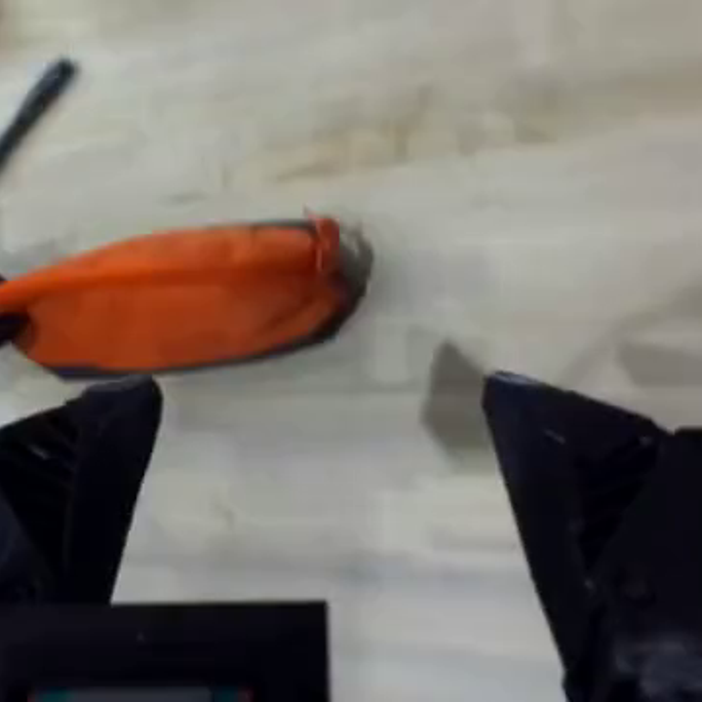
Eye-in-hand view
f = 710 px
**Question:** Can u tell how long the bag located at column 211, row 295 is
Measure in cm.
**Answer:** 20.1

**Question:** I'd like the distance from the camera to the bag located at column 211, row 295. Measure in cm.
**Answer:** 37.8

